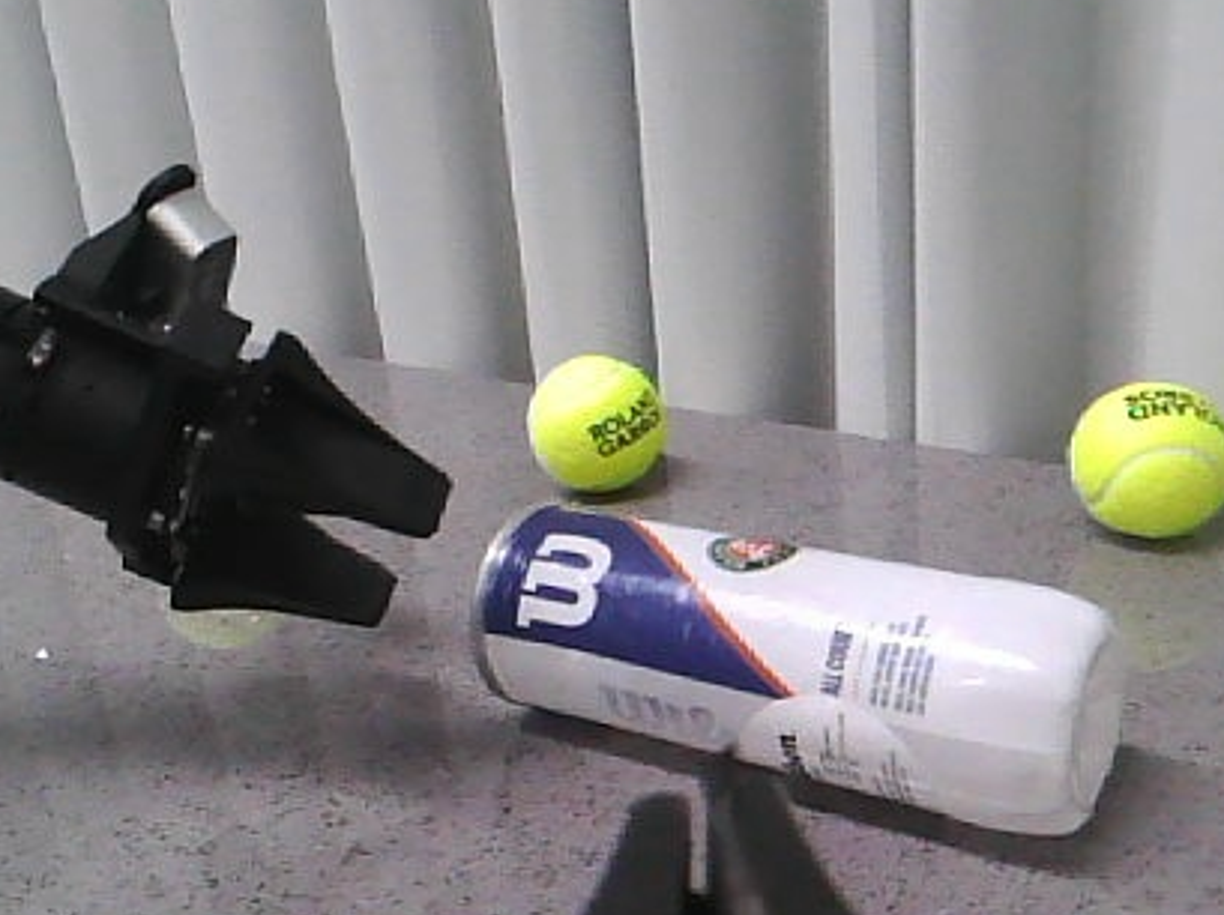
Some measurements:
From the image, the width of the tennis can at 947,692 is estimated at 7 cm.
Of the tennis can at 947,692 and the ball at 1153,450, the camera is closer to the tennis can.
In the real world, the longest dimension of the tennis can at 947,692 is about 21 cm.
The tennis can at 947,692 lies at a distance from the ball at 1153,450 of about 22 cm.
